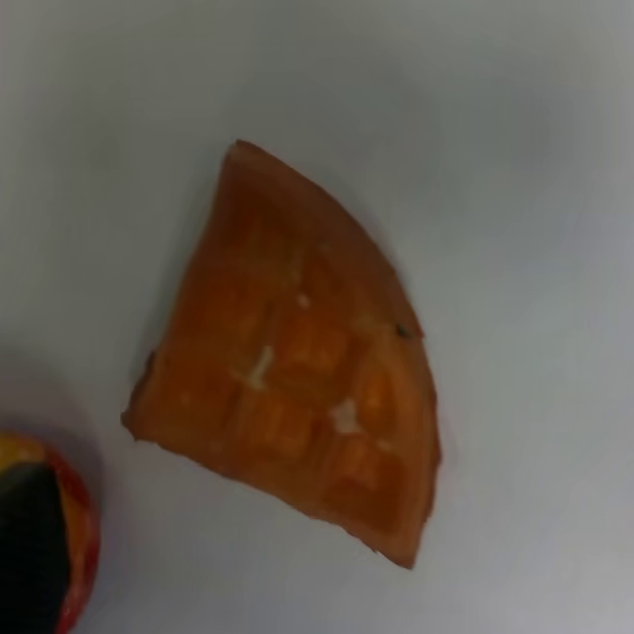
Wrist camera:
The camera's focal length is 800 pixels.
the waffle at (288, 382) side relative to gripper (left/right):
Left.
